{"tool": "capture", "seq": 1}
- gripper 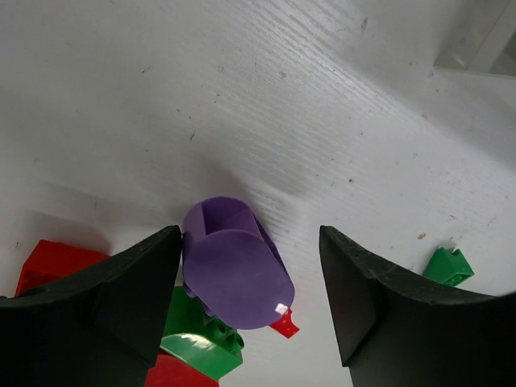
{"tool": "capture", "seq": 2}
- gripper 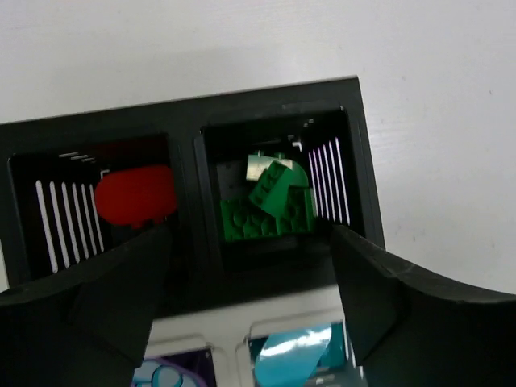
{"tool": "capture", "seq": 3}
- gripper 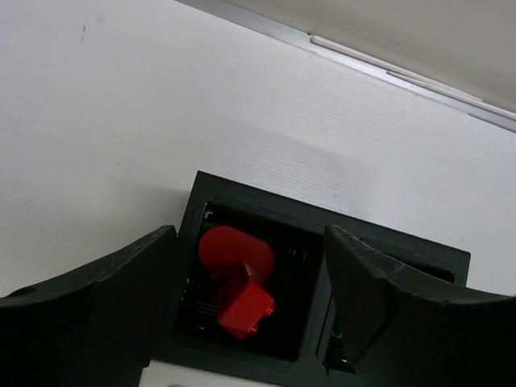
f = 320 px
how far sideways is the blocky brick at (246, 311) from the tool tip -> left: 0.1 inches
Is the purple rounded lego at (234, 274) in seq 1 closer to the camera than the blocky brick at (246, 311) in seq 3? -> yes
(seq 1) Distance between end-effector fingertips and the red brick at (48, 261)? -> 3.4 inches
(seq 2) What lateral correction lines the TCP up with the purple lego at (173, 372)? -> left: 1.9 inches
